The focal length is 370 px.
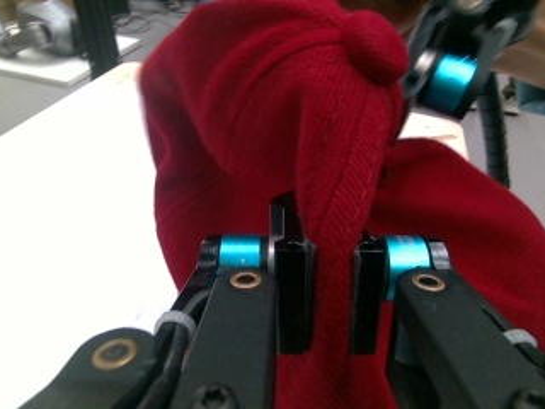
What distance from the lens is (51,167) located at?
0.407m

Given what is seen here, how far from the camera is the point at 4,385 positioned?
0.237 meters

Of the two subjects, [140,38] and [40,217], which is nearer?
[40,217]

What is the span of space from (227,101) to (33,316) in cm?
25.2

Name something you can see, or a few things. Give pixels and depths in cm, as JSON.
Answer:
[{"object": "hat", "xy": [259, 109], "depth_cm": 9.7}]

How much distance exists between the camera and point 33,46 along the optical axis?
210.3cm

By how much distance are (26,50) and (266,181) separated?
8.804 ft

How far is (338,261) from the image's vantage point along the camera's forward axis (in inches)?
3.28

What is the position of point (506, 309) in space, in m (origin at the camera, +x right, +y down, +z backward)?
(0.070, 0.031, -0.108)

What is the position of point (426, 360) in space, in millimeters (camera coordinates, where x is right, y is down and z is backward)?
(25, 25, -60)

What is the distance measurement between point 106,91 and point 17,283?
346 mm

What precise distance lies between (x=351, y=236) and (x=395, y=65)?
42mm

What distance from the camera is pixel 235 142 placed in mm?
105

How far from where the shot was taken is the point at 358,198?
8.4 cm

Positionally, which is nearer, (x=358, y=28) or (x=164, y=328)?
(x=164, y=328)

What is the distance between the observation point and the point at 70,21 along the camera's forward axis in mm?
2046

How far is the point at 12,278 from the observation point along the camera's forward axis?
11.70 inches

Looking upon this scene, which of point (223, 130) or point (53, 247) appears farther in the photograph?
point (53, 247)
